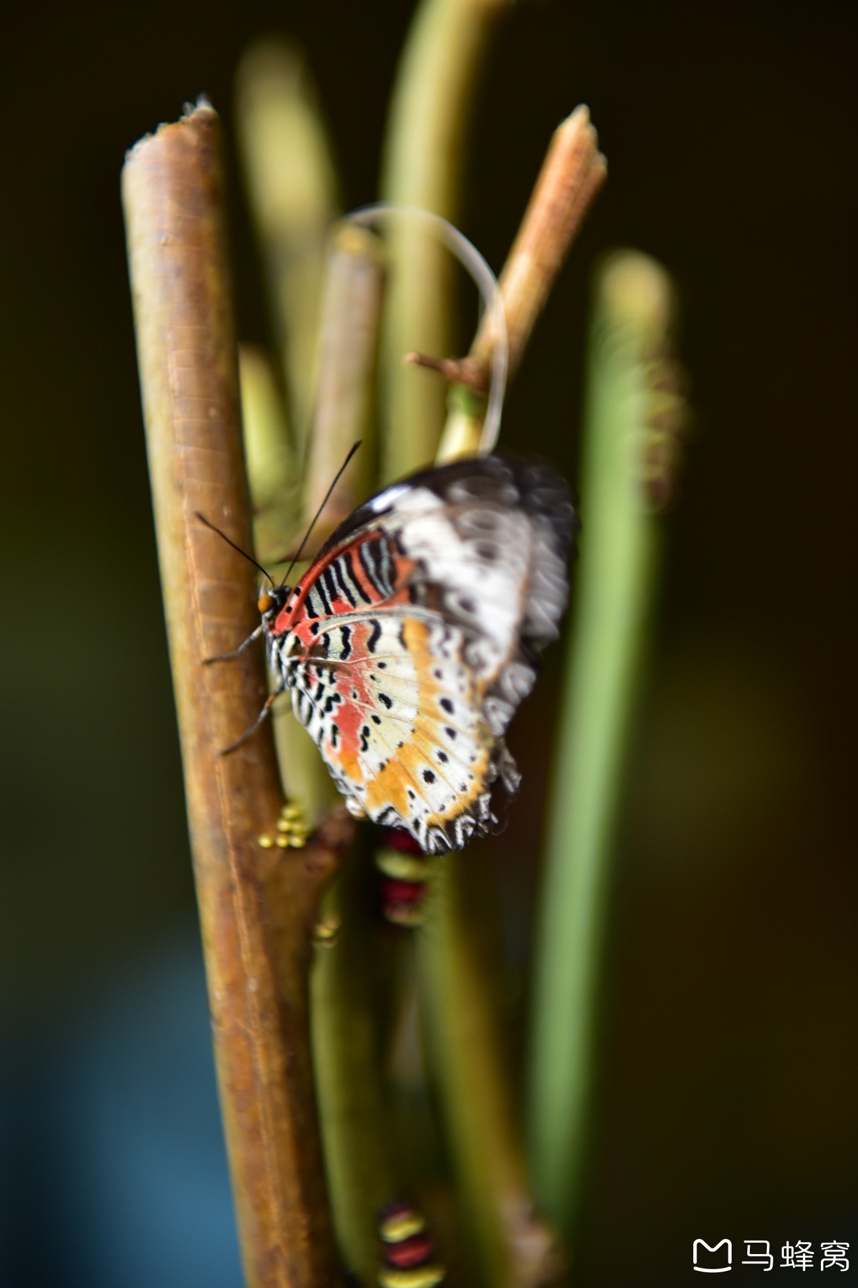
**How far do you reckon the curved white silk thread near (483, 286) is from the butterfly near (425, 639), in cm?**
The distance is about 4.6 cm.

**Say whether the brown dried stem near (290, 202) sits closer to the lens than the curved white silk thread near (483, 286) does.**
nope

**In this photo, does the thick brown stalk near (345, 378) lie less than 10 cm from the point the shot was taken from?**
nope

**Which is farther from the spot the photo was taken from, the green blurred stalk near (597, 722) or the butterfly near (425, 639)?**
The green blurred stalk, it's more distant.

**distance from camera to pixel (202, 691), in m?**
It's roughly 0.131 m from the lens.

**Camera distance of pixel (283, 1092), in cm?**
Somewhere near 13.4 cm.

